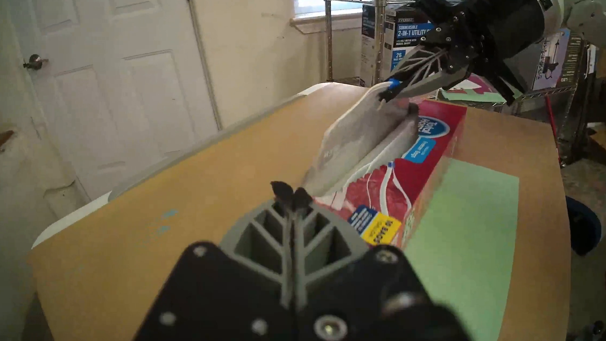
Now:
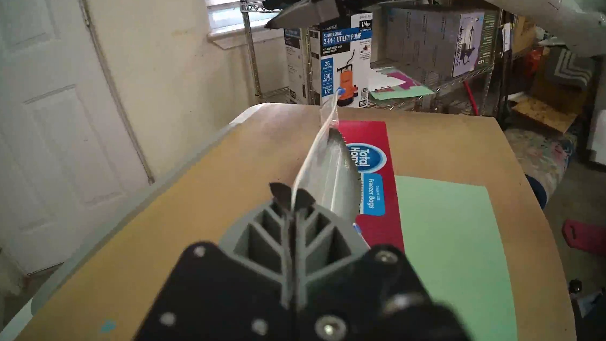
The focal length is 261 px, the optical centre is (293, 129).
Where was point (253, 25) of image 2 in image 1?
[333, 13]
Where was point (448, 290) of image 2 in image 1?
[451, 247]
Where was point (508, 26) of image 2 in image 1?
[593, 47]
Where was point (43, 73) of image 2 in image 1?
[144, 36]
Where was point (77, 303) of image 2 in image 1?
[151, 197]
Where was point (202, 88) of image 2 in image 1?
[279, 68]
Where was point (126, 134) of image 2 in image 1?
[208, 99]
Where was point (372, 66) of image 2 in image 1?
hidden
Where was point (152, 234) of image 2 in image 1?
[221, 160]
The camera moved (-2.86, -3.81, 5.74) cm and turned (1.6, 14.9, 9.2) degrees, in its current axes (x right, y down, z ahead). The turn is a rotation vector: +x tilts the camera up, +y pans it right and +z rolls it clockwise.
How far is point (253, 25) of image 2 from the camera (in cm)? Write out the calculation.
Match in image 1: (333, 13)
Lens distortion: small
Corrected for the turn = (333, 13) rotated by (-1.6, -14.9, -9.2) degrees = (247, 22)
Parallax in x = 247 − 253 = -6 px, too small to triangulate
Estimated depth ≈ 106.0 cm
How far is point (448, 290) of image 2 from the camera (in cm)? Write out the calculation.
Match in image 1: (451, 247)
Lens distortion: too large to triangulate
Estimated depth ≈ 19.1 cm
